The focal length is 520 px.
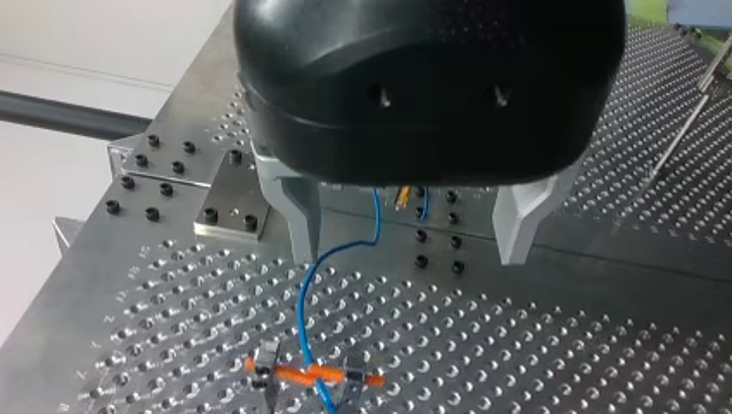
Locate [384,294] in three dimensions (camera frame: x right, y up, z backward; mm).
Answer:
(9, -53, -390)

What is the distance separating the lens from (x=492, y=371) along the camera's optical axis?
35.8 centimetres

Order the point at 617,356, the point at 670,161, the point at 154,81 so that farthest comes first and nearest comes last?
1. the point at 154,81
2. the point at 670,161
3. the point at 617,356

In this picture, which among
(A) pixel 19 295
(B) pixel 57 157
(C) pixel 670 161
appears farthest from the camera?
(B) pixel 57 157

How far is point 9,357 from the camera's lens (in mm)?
302

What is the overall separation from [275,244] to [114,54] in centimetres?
150.0

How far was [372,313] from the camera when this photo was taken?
0.376m

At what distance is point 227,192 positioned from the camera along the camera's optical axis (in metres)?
0.431

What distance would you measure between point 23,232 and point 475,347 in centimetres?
128.1

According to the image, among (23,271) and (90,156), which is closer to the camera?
(23,271)

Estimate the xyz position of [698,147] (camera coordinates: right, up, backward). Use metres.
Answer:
(0.413, 0.096, -0.665)

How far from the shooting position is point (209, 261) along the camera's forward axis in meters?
0.385

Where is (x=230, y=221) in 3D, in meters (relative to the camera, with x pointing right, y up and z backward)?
(-0.110, 0.001, -0.408)

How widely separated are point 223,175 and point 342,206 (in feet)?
0.342

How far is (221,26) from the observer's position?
654 millimetres

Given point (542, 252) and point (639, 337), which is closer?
point (639, 337)

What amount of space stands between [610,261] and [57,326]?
1.414 ft

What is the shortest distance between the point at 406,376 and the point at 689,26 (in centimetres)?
104.3

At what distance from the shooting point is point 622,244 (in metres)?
0.490

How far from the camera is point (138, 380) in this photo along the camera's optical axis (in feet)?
1.005

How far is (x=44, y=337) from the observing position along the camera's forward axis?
0.315 m

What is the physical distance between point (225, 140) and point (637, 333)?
1.274 ft
